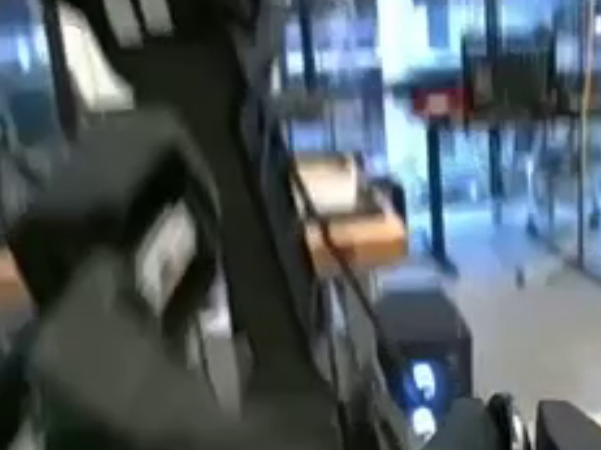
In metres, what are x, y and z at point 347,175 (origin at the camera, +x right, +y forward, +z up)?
(0.119, 2.037, 0.115)

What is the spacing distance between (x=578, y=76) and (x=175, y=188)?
4310 millimetres

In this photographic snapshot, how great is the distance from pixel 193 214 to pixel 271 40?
194 mm

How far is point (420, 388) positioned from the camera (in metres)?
2.009

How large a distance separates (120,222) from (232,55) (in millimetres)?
206

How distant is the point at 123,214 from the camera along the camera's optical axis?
0.193 metres

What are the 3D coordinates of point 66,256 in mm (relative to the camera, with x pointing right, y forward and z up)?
(-49, 192, -7)

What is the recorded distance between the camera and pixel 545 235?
4554mm

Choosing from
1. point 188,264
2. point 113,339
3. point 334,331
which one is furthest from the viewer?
point 334,331

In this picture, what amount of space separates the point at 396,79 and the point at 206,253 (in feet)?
13.650

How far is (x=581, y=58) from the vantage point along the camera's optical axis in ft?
14.142

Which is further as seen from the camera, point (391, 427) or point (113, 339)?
point (391, 427)

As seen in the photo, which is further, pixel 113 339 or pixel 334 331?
pixel 334 331

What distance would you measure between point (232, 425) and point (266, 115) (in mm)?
269

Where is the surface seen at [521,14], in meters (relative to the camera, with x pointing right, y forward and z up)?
(1.142, 4.310, 1.083)

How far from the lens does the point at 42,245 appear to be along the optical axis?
192mm

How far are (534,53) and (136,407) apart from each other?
402.2cm

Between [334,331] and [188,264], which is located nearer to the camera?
[188,264]

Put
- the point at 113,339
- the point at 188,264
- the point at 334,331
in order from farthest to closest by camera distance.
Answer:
1. the point at 334,331
2. the point at 188,264
3. the point at 113,339

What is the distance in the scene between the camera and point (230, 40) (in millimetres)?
380

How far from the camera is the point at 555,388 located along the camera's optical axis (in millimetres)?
2695

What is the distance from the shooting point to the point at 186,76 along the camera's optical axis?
39.8 cm

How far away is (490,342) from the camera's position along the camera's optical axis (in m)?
3.189
